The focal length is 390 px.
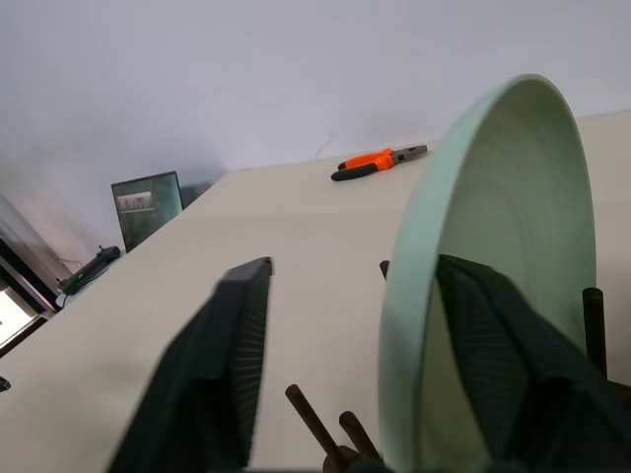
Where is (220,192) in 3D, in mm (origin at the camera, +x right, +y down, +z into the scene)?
(-182, -92, 784)

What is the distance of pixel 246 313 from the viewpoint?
3.06 inches

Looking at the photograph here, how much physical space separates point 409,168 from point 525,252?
0.376 m

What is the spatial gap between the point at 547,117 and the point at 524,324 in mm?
140

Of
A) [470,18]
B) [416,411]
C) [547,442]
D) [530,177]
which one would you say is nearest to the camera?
[547,442]

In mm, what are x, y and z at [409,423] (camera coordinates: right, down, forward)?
(23, 42, 88)

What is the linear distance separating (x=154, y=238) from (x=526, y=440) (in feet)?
2.415

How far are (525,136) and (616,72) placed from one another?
0.390 metres

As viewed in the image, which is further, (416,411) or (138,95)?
(138,95)

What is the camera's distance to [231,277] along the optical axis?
0.087 meters

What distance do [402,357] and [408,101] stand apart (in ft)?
1.842

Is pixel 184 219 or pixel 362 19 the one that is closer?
pixel 362 19

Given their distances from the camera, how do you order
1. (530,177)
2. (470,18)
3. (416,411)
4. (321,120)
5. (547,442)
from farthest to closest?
(321,120) > (470,18) > (530,177) > (416,411) > (547,442)

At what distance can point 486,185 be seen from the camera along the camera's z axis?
167 mm

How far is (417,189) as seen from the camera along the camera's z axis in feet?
0.341

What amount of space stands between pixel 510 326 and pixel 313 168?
641 millimetres

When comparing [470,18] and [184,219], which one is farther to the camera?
[184,219]

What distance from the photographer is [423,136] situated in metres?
0.604

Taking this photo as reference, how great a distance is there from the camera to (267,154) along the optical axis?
2.607ft

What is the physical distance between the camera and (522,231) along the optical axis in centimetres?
18.4

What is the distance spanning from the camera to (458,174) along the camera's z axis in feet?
0.313

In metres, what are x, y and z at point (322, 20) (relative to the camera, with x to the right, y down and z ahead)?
(0.018, -0.323, 0.571)

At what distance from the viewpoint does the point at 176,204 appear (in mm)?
916
